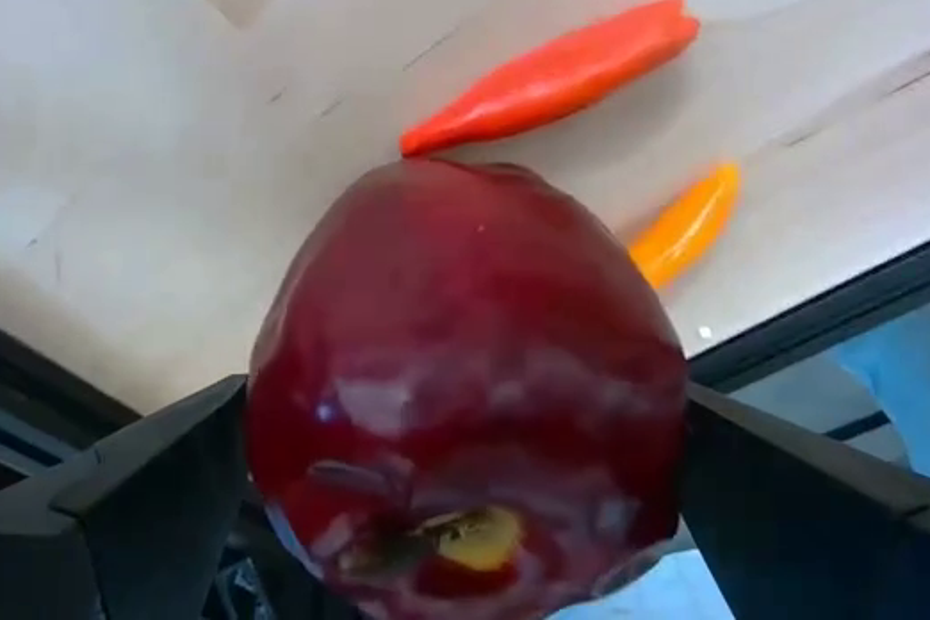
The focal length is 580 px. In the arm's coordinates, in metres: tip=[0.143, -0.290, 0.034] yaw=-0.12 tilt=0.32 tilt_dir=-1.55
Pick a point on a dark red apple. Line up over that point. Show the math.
Dark red apple: pixel (469, 387)
Going straight down, the gripper lands at: (459, 405)
Gap right in the image ~ -0.002 m
Gap up in the image ~ 0.029 m
Image right, in the arm's axes = (cos(yaw), sin(yaw)) = (cos(-0.12), sin(-0.12)) = (0.993, -0.120)
Image up, in the arm's axes = (-sin(yaw), cos(yaw)) = (0.120, 0.993)
Move = gap right * image right + gap up * image up = -0.002 * (0.993, -0.120) + 0.029 * (0.120, 0.993) = (0.001, 0.029) m
Target = tip + move = (0.143, -0.290) + (0.001, 0.029) = (0.144, -0.261) m
Length of the move = sqrt(0.001**2 + 0.029**2) = 0.029 m
Lined up before moving (within 0.02 m)? 0.029 >= 0.02, so no
